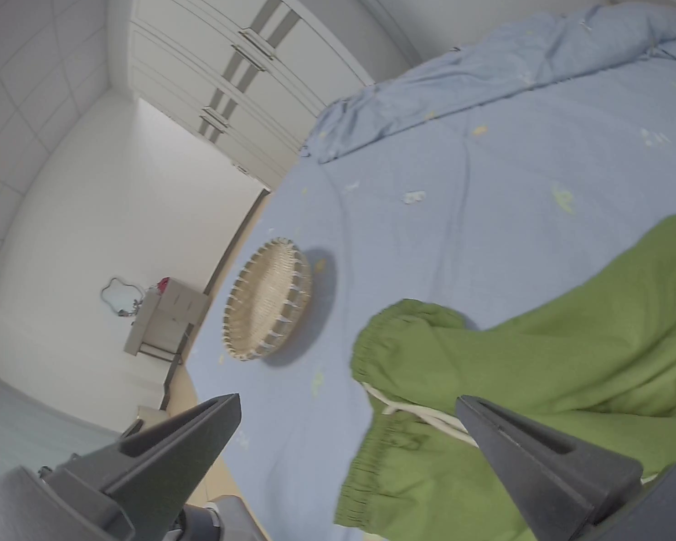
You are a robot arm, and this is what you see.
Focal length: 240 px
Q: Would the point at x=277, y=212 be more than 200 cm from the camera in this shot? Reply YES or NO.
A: NO.
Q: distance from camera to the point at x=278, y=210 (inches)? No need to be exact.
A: It's 39 in away.
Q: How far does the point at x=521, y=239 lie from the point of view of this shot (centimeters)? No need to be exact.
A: Around 24 cm.
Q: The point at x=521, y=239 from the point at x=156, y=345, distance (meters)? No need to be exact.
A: Around 3.46 m, point to point.
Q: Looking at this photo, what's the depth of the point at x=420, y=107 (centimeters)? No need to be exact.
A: 52 cm.
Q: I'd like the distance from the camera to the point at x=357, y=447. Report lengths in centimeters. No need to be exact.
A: About 26 cm from the camera.
